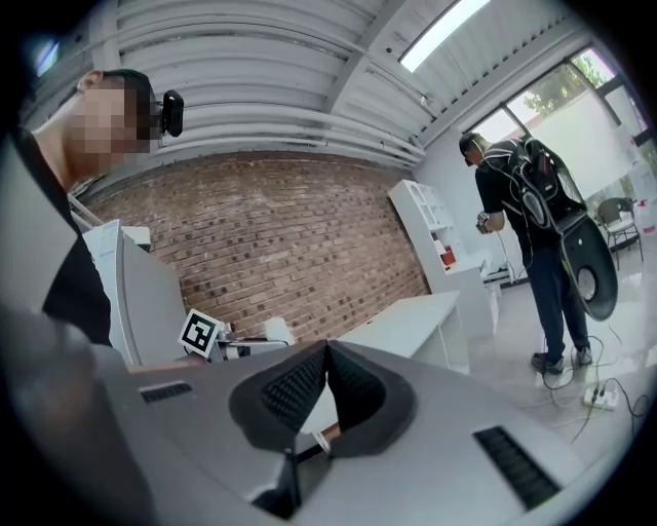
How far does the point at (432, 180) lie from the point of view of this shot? 7.3 ft
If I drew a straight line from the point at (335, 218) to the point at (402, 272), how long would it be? 3.0 ft
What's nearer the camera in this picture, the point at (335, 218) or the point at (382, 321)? the point at (382, 321)
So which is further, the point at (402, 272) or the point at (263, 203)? the point at (402, 272)
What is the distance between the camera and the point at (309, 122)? 4.0 ft
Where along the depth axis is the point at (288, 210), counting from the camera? 3.8 ft
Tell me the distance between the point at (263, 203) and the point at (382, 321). 4.1 ft
